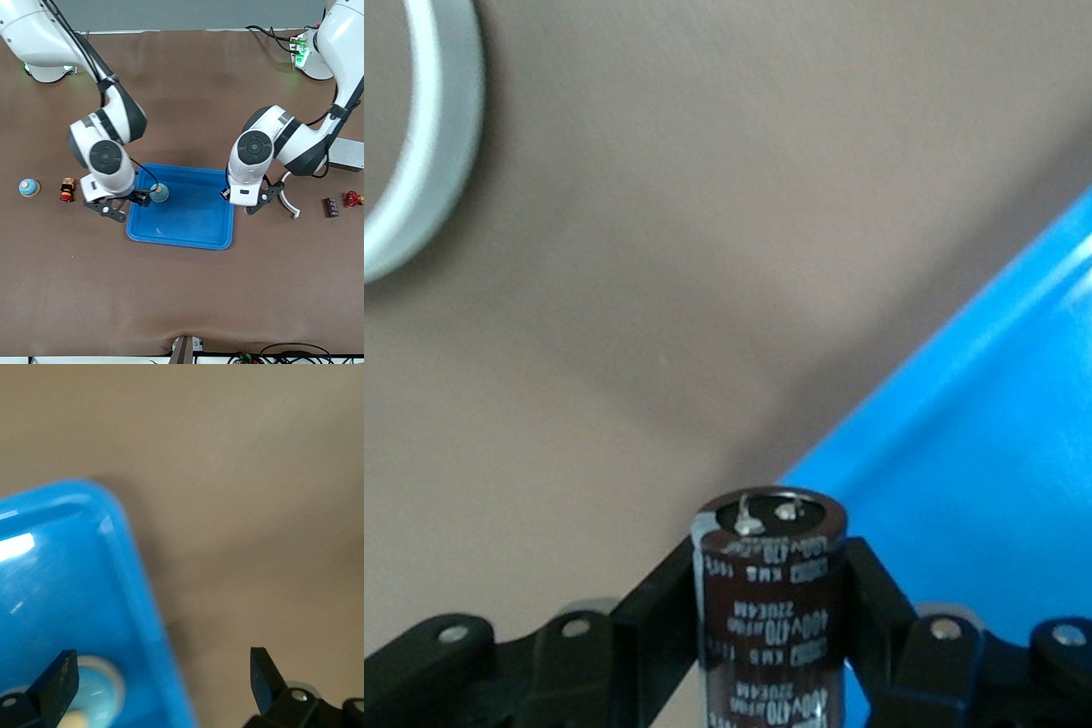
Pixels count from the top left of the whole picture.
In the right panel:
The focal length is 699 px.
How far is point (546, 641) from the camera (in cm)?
10.5
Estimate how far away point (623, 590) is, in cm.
27.3
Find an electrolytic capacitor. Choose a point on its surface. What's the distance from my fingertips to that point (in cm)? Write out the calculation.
Where the fingertips would meet: at (775, 592), depth ≈ 16.4 cm
Electrolytic capacitor: at (772, 627), depth ≈ 12.4 cm
Ahead = object depth - fingertip depth = 12.4 - 16.4 = -4.0 cm
Right of the fingertips ≈ 0.2 cm
Down from the fingertips ≈ -0.9 cm
Total distance = √(ahead² + right² + down²) = √((-4.0)² + 0.2² + (-0.9)²) = 4.1 cm
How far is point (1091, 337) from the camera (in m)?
0.23
